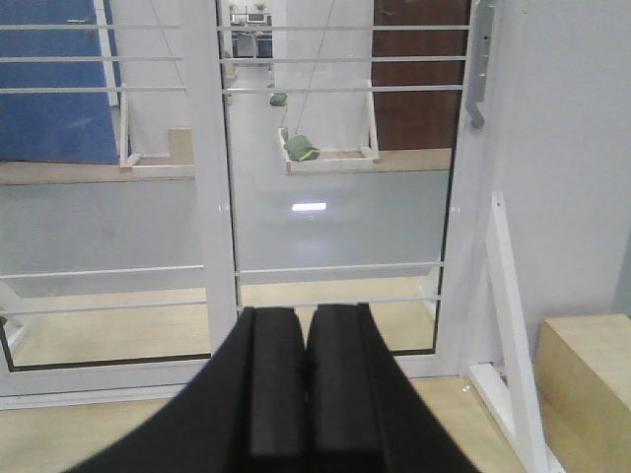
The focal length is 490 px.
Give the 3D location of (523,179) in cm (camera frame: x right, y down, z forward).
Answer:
(56.9, -9.7, 129.0)

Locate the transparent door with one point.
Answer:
(340, 188)

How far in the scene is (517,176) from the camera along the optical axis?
4.216 feet

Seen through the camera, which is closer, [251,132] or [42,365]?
[251,132]

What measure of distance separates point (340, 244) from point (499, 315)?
44.7cm

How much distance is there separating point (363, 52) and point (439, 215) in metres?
0.477

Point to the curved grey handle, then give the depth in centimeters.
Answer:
[477, 79], 117.7 centimeters

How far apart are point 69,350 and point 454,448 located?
1530mm

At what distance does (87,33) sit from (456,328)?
122.7 centimetres

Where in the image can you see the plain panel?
(109, 188)

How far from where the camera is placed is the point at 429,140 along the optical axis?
1245 millimetres

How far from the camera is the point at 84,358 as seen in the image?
140.9cm

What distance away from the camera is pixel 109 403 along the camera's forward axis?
4.552ft

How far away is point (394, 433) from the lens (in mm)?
75

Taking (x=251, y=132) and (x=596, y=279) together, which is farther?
(x=596, y=279)

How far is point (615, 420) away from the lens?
1133mm

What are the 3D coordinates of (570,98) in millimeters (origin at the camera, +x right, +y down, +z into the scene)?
(657, -296, 1228)

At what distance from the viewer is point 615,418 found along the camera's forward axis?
3.716 ft

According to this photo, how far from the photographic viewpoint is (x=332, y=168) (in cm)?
124.5
